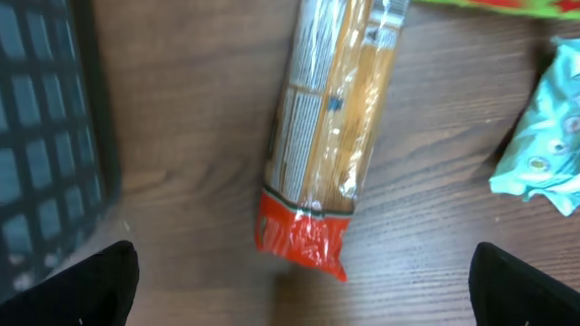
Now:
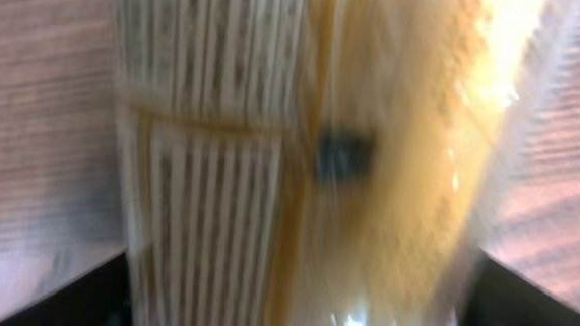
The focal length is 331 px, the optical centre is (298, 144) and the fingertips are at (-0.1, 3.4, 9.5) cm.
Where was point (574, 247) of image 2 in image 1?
[436, 165]
